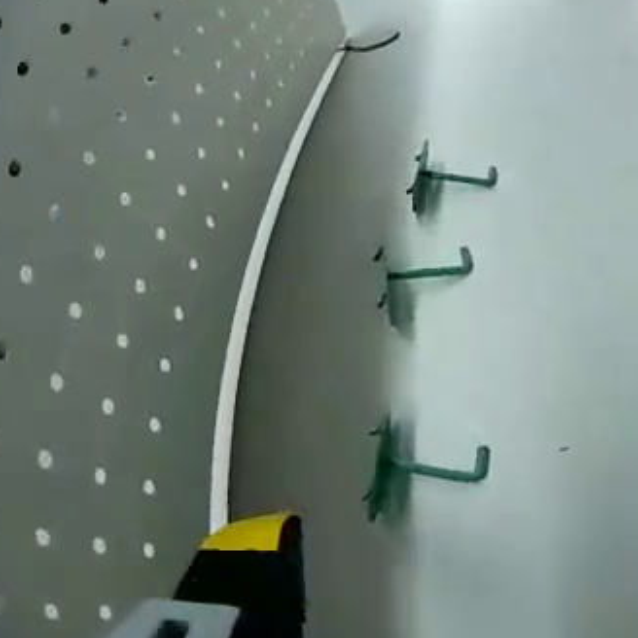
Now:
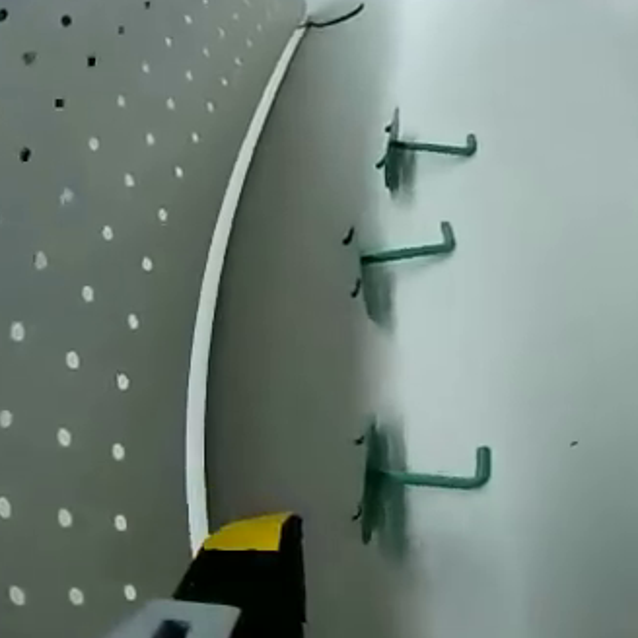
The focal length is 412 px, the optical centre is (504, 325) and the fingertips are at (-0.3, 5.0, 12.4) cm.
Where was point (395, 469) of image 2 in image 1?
[404, 459]
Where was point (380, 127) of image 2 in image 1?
[411, 155]
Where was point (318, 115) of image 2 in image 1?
[353, 142]
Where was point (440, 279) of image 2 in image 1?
[458, 296]
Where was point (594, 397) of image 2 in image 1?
[590, 408]
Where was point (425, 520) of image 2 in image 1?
[428, 507]
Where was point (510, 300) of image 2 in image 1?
[519, 318]
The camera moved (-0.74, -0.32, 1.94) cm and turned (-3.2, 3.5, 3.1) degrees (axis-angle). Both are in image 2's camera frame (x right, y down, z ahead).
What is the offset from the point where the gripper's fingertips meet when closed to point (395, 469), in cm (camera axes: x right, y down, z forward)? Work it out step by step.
Match in image 1: (404, 459)
Lens distortion: small
Corrected for the turn = (404, 459) rotated by (3.2, -3.5, -3.1) degrees = (386, 442)
Disparity in y = 442 - 469 = -27 px
Pixels from centre = 442 - 325 = 117 px
Depth = (focal length × move down - pixels from centre × move ahead) / disparity = (412 × (-0.32) - 117 × 1.94) / (-27) = (-131.84 - 226.98) / (-27) = -358.82 / (-27) = 13.3 cm
Right of the camera ≈ -3.8 cm
Down from the camera ≈ 5.0 cm
From the fingertips = (right, down, depth) - fingertips = (-3.8, 5.0, 13.3) - (-0.3, 5.0, 12.4) = (-3.5, 0.0, 0.9) cm
Is that point where the fingertips would close? maybe
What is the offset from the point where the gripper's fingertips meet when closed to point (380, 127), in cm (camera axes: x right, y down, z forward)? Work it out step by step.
Match in image 1: (411, 155)
Lens distortion: too large to triangulate
Depth by eye ≈ 20.4 cm
Right of the camera ≈ -6.9 cm
Down from the camera ≈ -11.1 cm
From the fingertips = (right, down, depth) - fingertips = (-6.9, -11.1, 20.4) - (-0.3, 5.0, 12.4) = (-6.6, -16.1, 8.0) cm
Is that point where the fingertips would close? no
